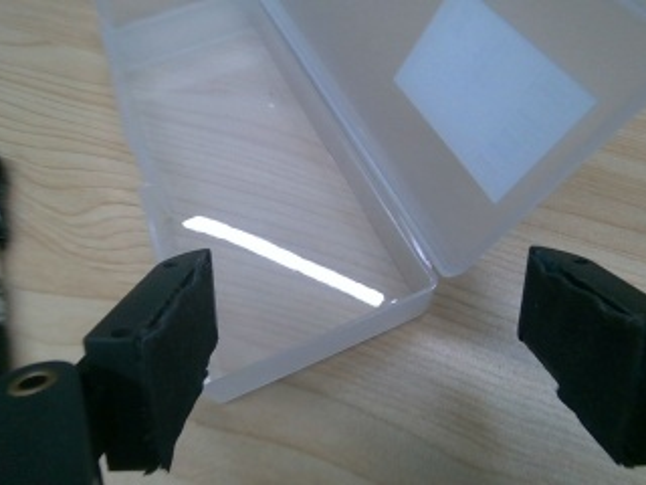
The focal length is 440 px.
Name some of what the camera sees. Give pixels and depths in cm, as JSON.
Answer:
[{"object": "box", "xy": [307, 192], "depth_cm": 16.3}]

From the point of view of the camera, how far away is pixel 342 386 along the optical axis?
0.415 ft

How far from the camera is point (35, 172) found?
180 millimetres

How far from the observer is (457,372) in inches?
4.94

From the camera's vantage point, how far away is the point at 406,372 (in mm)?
127

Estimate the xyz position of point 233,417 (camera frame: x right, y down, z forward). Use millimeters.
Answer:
(-25, 50, 125)

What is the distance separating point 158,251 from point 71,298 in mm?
32

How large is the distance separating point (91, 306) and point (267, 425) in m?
0.072

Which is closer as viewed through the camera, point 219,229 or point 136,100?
point 219,229

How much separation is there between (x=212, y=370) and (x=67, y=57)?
18.5cm

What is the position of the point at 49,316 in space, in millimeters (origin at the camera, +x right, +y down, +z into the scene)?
(-90, 24, 146)

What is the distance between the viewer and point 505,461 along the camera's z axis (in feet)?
0.371

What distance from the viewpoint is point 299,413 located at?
124mm

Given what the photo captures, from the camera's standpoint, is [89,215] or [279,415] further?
[89,215]

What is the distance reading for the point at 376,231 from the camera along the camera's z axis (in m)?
0.152

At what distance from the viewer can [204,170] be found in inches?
6.81

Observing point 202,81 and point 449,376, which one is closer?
point 449,376

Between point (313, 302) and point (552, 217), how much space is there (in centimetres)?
8.7
